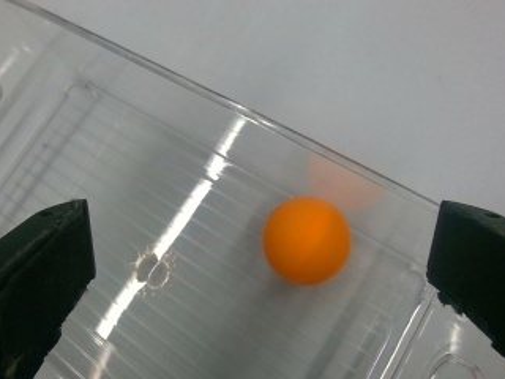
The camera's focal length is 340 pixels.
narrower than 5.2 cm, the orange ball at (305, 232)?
Yes.
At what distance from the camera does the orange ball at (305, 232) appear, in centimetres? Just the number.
14.9
